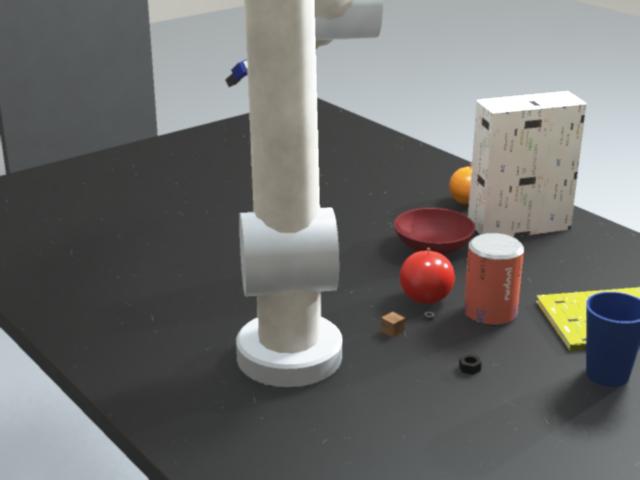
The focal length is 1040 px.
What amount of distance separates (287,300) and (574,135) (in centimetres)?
61.2

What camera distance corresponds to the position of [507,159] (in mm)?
1618

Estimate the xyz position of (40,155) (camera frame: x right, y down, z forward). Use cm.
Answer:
(-88.7, -26.8, 330.7)

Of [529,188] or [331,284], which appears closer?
[331,284]

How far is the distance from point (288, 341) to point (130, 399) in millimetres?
207

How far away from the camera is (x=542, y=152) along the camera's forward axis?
1630 mm

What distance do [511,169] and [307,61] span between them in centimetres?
53.3

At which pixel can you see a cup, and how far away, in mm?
(612, 337), 1268 mm

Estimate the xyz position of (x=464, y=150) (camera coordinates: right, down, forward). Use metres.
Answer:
(0.619, -0.383, 4.463)

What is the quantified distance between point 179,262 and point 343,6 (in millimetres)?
482

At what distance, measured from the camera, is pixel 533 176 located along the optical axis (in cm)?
164.5

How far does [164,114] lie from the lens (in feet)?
15.939

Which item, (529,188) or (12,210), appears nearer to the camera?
(529,188)

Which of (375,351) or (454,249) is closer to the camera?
(375,351)

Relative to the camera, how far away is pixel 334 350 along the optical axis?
132.2cm

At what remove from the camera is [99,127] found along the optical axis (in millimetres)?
3404

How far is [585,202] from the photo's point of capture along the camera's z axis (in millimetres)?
3987

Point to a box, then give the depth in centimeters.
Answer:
(525, 163), 163.0 centimeters

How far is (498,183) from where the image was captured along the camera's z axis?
1.633 metres
